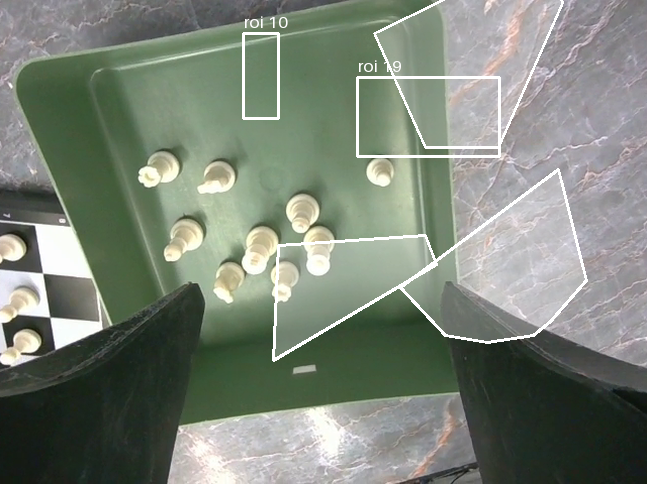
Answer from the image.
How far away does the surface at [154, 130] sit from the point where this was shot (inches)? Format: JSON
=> {"value_in": 9.7}
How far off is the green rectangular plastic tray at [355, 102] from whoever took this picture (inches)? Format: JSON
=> {"value_in": 9.4}
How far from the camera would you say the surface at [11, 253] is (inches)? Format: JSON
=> {"value_in": 9.8}
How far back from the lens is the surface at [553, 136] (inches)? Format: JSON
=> {"value_in": 9.8}
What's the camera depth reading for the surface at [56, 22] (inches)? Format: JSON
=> {"value_in": 8.9}
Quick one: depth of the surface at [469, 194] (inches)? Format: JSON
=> {"value_in": 10.3}
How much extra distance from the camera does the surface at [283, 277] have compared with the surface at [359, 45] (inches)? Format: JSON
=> {"value_in": 1.6}
